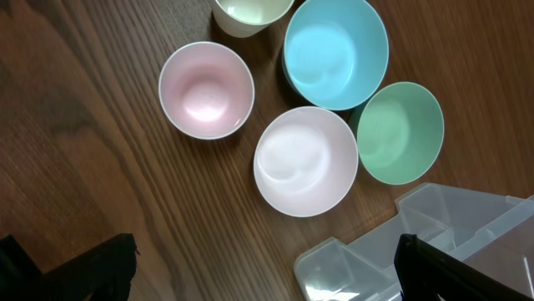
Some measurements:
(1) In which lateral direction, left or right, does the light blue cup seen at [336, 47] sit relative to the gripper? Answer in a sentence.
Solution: With respect to the fingers, the light blue cup seen at [336, 47] is located on the right.
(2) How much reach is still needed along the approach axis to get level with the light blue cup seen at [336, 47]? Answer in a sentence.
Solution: The forward offset of the light blue cup seen at [336, 47] from the gripper's fingertips along the approach axis is 0.27 metres.
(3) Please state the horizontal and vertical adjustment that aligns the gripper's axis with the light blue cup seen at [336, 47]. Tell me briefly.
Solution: Move the gripper 0.08 metres right and 0.04 metres up.
